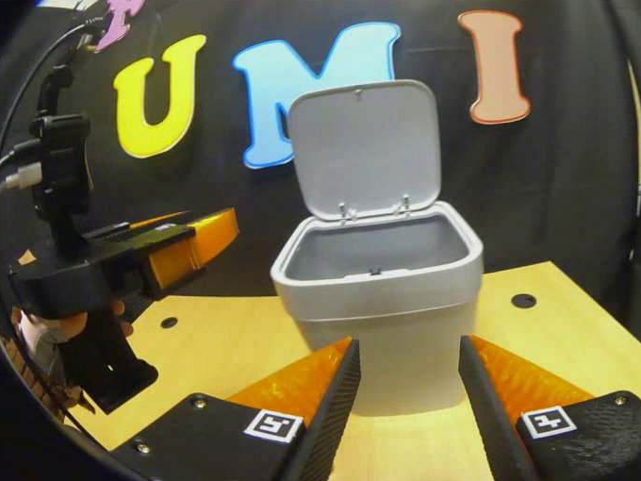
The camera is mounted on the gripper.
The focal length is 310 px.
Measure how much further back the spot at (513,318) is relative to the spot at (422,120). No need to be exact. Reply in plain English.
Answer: The depth of the spot at (513,318) exceeds that of the spot at (422,120) by 122 mm.
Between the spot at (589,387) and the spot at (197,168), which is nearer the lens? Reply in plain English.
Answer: Looking at the spot at (197,168) and the spot at (589,387), the camera sits closer to the spot at (589,387).
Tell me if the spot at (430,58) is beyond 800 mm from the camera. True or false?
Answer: False.
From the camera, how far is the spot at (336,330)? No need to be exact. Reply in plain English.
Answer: The spot at (336,330) is at a depth of 266 mm.
